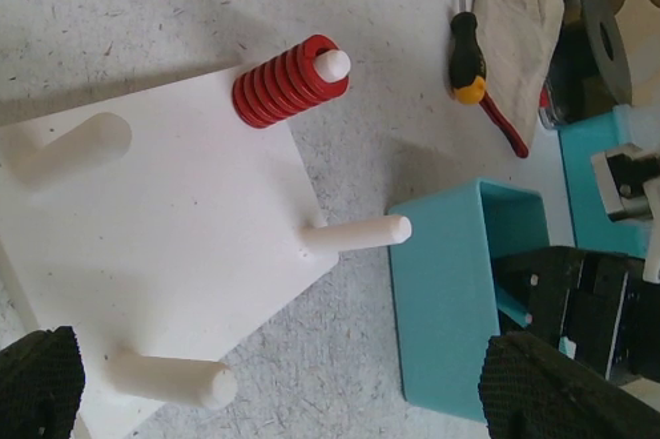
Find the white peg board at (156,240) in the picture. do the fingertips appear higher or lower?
Lower
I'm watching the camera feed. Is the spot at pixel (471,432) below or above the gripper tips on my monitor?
Below
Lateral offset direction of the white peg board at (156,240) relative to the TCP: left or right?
left
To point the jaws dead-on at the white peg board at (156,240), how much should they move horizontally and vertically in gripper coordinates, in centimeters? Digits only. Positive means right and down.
-5.4, 4.2
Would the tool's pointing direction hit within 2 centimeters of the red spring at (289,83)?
Yes
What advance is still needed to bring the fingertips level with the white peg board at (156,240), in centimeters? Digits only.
10.8
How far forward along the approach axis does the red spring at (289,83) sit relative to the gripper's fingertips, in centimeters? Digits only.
15.9
